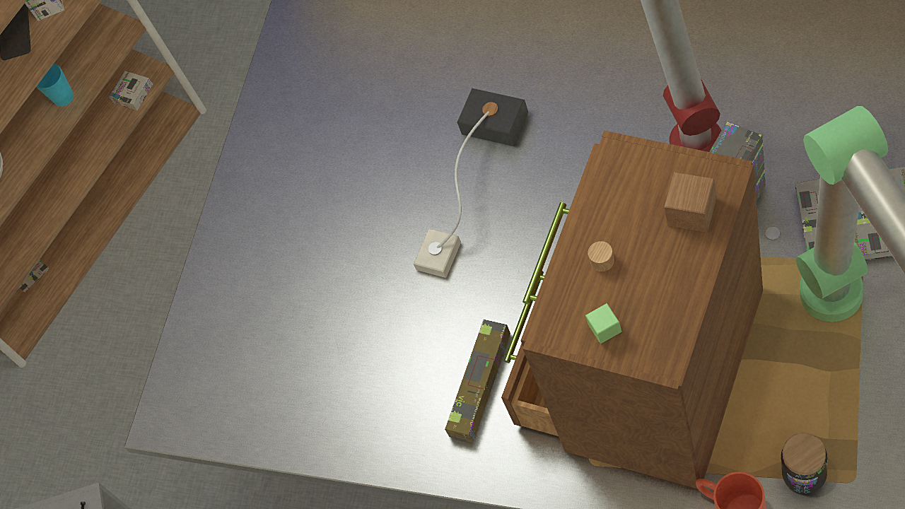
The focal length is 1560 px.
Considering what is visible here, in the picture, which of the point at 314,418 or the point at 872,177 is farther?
the point at 314,418

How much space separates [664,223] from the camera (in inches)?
85.99

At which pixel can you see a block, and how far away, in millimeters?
(690, 202), 2127 millimeters

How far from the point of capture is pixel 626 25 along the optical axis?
284.5 cm

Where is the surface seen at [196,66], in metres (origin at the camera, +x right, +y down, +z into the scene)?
(-0.684, -0.503, 4.189)

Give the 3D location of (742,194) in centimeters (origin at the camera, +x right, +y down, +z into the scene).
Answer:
(40.4, -8.4, 218.0)

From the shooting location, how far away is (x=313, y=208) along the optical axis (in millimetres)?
2802

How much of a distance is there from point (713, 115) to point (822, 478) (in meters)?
0.615

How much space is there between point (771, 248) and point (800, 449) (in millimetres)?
401

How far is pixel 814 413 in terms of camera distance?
243.4 cm

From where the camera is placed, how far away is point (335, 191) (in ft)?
9.216

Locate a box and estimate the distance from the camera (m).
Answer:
(477, 381), 2.540 m

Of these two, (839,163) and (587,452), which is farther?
(587,452)

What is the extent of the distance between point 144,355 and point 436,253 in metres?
1.372

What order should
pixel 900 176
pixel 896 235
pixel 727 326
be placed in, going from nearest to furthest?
pixel 896 235 → pixel 727 326 → pixel 900 176

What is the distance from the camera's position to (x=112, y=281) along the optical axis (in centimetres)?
392.8

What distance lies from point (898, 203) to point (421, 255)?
0.922 m

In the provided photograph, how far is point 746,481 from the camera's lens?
2350 mm

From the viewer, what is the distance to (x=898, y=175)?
256.9 centimetres
